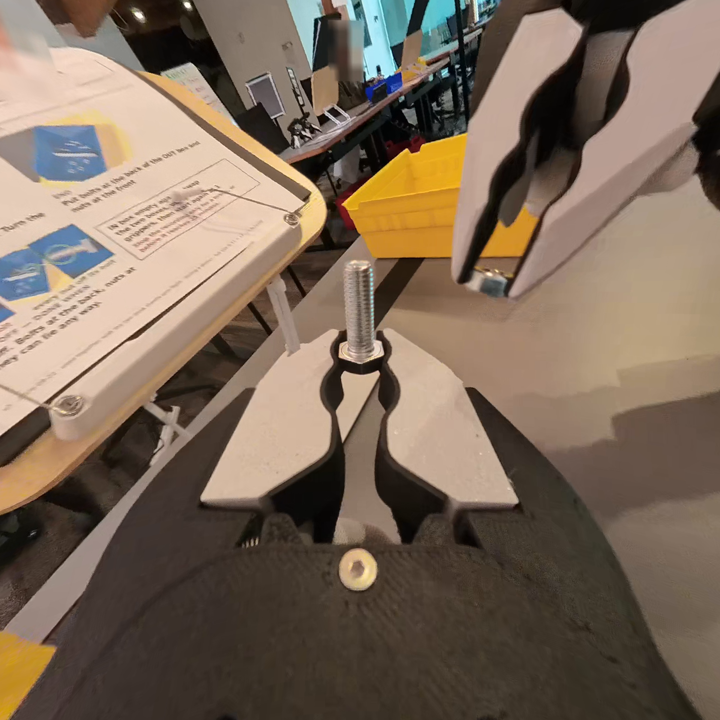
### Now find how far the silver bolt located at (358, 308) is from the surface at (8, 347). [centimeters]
~20.8cm

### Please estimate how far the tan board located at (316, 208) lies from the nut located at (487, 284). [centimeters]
~23.2cm

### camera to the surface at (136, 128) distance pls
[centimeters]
~25.3cm

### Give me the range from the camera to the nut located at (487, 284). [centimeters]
~11.1cm

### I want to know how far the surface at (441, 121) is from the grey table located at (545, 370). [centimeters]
~497.6cm

